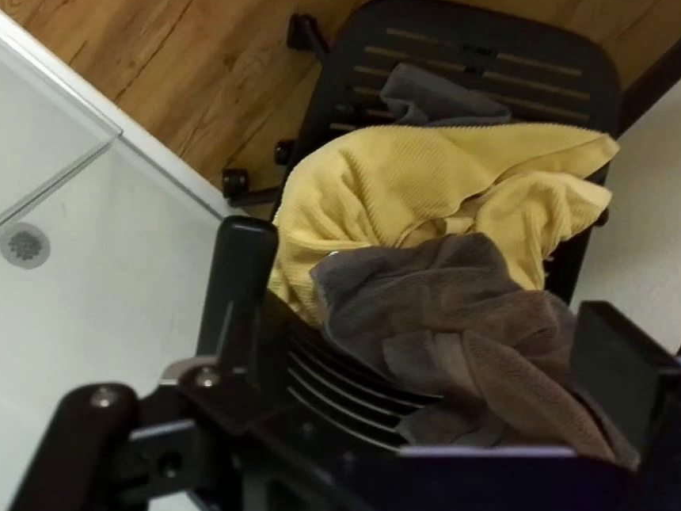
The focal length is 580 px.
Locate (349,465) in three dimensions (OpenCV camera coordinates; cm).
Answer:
(0.1, 3.0, 8.5)

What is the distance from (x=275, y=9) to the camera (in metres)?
1.206

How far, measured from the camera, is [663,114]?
46.98 inches

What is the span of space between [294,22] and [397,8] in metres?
0.481

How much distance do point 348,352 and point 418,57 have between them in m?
0.396

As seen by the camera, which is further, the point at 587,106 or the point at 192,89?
the point at 192,89

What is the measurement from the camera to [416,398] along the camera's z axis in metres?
0.717

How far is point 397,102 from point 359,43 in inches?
3.62

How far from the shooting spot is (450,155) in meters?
0.762

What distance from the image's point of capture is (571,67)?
2.599ft

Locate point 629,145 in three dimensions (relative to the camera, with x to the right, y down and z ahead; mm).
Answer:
(585, -224, 1211)

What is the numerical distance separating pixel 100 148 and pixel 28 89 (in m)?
0.215

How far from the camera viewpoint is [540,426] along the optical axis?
628mm

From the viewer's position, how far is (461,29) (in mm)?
765

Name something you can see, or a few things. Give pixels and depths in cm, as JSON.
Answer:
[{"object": "towel", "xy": [462, 322], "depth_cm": 65.1}, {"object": "dark grey cloth", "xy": [438, 99], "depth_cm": 78.9}, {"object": "yellow cloth", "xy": [390, 178], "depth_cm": 75.5}]

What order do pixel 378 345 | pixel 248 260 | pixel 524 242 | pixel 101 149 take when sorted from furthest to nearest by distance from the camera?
pixel 101 149, pixel 524 242, pixel 378 345, pixel 248 260

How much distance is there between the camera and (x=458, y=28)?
30.04 inches

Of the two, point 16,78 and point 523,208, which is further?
point 16,78
